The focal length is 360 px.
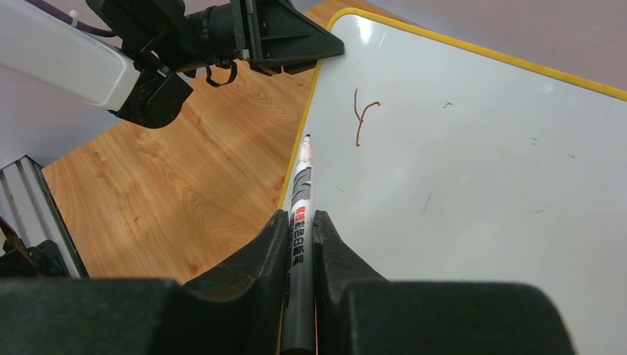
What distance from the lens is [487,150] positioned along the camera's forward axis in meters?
0.29

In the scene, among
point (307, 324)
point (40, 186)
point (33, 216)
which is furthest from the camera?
point (40, 186)

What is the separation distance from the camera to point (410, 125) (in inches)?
12.52

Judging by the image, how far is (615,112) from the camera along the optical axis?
235 millimetres

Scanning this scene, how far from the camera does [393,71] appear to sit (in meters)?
0.32

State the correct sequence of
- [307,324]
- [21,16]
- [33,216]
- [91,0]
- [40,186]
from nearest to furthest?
1. [307,324]
2. [21,16]
3. [91,0]
4. [33,216]
5. [40,186]

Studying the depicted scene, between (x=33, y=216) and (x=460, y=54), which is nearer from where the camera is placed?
(x=460, y=54)

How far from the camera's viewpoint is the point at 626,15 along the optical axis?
17.70 inches

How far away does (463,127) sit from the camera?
293 mm

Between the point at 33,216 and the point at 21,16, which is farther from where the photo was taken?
the point at 33,216

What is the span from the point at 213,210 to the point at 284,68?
0.24 m

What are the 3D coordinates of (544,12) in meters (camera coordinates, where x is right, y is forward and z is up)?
(0.348, 0.522, 0.248)

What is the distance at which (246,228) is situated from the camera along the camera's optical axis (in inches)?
19.38

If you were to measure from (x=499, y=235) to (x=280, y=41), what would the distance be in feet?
0.86

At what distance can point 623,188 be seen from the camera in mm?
242

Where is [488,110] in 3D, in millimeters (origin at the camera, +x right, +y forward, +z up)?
(140, 279, 54)

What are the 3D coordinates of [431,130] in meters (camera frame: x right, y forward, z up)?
(0.103, 0.309, 0.042)

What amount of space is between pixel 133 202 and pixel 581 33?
70.8cm

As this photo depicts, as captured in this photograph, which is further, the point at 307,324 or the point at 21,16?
the point at 21,16

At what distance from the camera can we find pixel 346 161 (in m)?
0.36

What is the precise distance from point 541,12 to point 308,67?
407mm

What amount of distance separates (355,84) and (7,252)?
37.8 cm

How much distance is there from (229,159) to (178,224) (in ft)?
0.41
